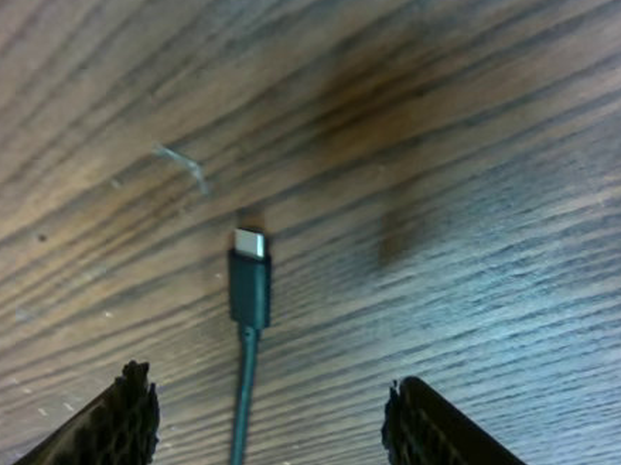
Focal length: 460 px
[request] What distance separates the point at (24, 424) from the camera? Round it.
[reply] 17 centimetres.
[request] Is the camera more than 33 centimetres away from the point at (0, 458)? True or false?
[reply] False.
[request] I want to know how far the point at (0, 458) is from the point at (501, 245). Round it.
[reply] 20 centimetres.
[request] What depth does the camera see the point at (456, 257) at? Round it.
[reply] 12 centimetres.
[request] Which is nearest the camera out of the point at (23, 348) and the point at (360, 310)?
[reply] The point at (360, 310).
